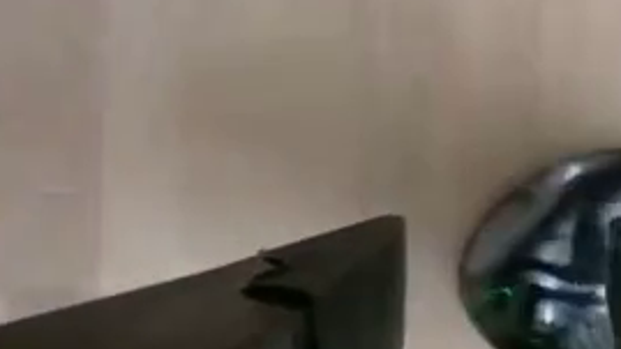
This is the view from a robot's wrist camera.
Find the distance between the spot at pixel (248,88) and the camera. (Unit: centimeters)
About 10.5 centimeters.
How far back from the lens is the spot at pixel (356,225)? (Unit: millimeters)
About 99 millimeters.
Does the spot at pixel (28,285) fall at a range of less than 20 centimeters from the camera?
Yes.
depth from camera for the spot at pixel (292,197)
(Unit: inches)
About 4.3 inches.
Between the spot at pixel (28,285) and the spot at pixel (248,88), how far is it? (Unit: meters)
About 0.042 meters.
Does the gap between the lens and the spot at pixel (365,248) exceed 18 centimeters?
No.
